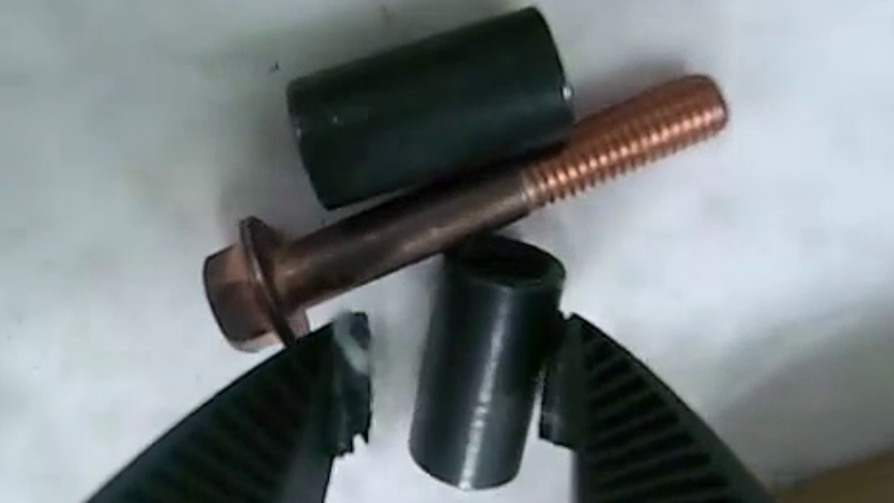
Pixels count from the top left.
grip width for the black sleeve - 1.7 cm
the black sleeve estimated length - 3.6 cm
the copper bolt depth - 11.5 cm
